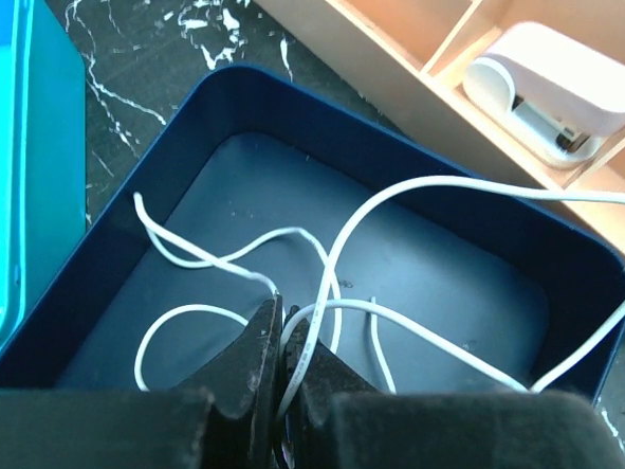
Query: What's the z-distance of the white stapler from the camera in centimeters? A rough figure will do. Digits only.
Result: 18
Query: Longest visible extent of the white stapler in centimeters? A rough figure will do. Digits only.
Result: 6
